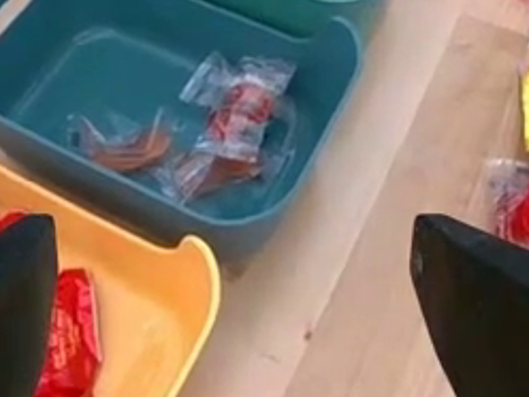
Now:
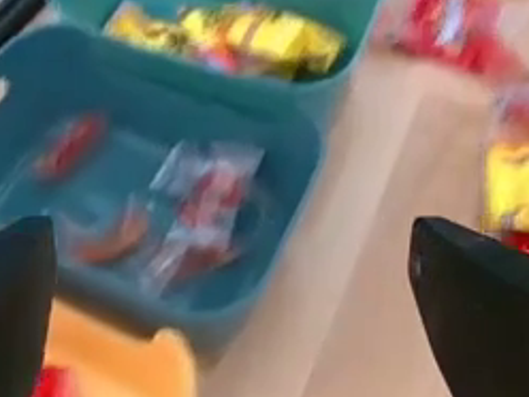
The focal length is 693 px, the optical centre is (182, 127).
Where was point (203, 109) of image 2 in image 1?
[235, 20]
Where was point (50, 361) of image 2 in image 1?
[74, 265]
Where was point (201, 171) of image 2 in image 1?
[230, 85]
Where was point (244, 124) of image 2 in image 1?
[276, 38]
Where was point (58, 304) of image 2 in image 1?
[84, 208]
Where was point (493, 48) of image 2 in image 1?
out of view
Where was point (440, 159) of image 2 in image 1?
[476, 81]
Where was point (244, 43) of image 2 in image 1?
out of view
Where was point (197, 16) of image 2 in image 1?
out of view
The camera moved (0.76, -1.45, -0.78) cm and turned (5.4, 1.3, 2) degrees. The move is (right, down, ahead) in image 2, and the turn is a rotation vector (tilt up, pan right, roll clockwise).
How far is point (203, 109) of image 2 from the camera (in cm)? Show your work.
Same point in image 1: (235, 20)
Lens distortion: small
With the camera's turn undone = (235, 20) rotated by (-5.4, -1.3, -2) degrees = (216, 85)
Shift in y = 85 - 109 = -24 px
Pixels from centre = 85 - 127 = -42 px
Depth = (focal length * move down - pixels from centre * move ahead) / shift = (693 * (-1.45) - (-42) * (-0.78)) / (-24) = (-1004.85 - 32.76) / (-24) = -1037.61 / (-24) = 43.2 cm
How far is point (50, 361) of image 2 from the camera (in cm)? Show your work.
Same point in image 1: (74, 265)
Lens distortion: small
With the camera's turn undone = (74, 265) rotated by (-5.4, -1.3, -2) degrees = (61, 339)
Shift in y = 339 - 361 = -22 px
Pixels from centre = 339 - 127 = 212 px
Depth = (focal length * move down - pixels from centre * move ahead) / shift = (693 * (-1.45) - 212 * (-0.78)) / (-22) = (-1004.85 - (-165.36)) / (-22) = -839.49 / (-22) = 38.2 cm
